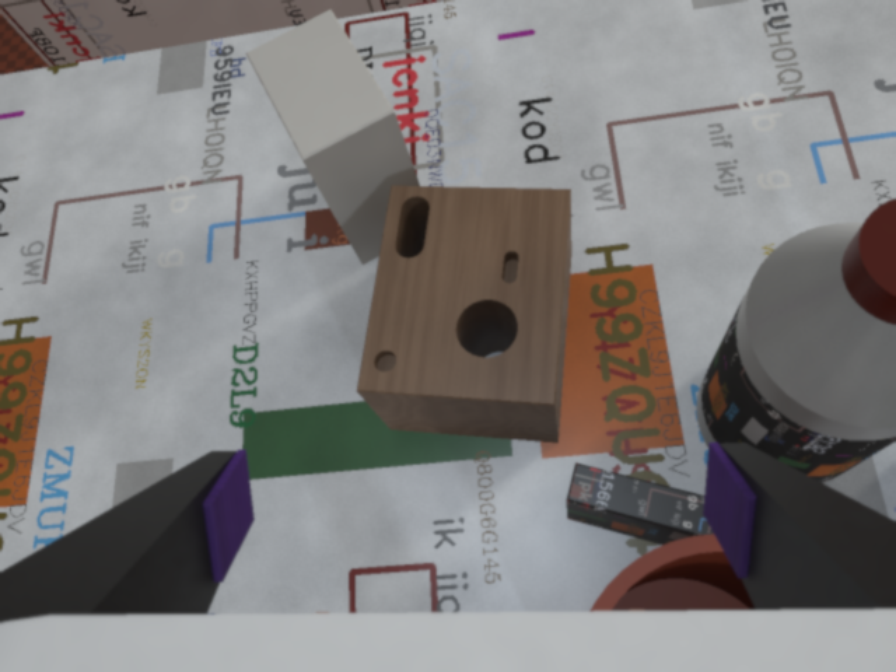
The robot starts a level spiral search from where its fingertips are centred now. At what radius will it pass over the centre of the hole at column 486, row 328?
0.079 metres

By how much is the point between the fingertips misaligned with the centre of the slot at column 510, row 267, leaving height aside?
0.103 metres

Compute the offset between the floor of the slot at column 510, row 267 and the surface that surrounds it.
0.007 metres

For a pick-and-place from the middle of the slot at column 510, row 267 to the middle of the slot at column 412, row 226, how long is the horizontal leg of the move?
0.044 metres

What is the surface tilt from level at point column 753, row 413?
90 degrees

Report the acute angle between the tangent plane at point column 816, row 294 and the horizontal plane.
56 degrees

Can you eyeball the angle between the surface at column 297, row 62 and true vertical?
90 degrees

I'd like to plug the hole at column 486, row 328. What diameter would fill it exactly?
0.023 metres

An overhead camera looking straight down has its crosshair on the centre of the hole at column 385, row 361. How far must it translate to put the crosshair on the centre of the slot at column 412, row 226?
0.058 metres

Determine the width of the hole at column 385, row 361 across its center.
0.009 metres

